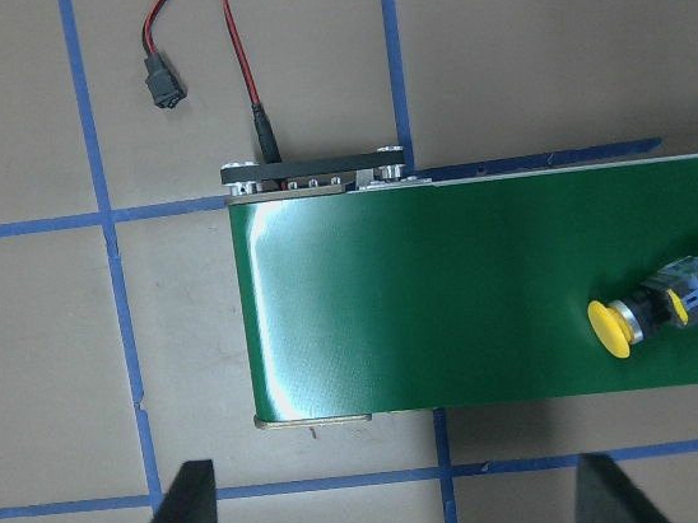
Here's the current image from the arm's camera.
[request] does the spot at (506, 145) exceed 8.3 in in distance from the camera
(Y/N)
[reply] Y.
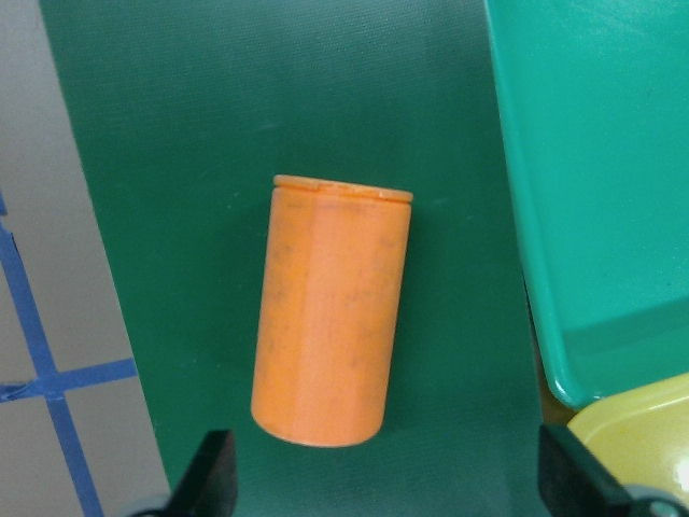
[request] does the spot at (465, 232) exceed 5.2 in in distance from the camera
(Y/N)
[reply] Y.
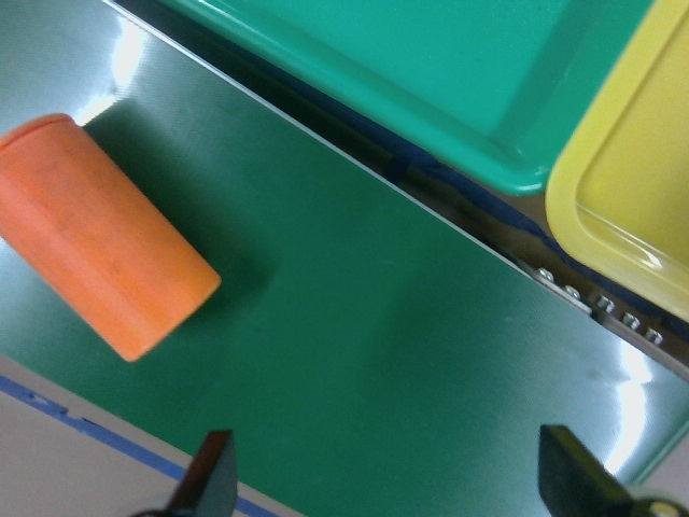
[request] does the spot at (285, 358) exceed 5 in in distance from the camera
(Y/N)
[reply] Y.
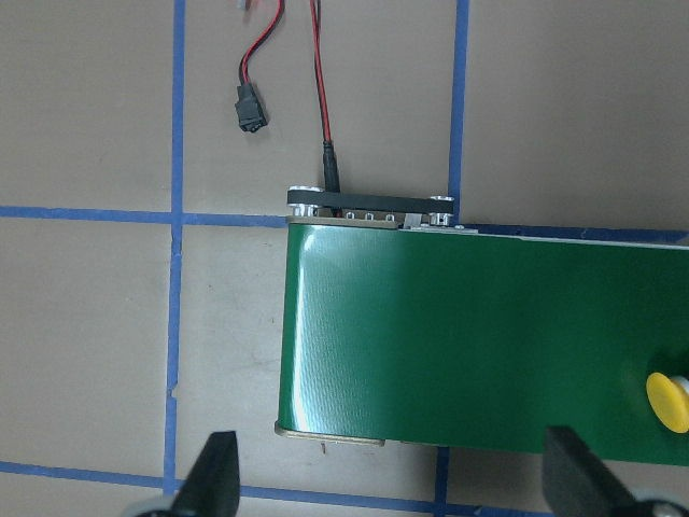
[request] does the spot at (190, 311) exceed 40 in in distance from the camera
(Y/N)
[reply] N.
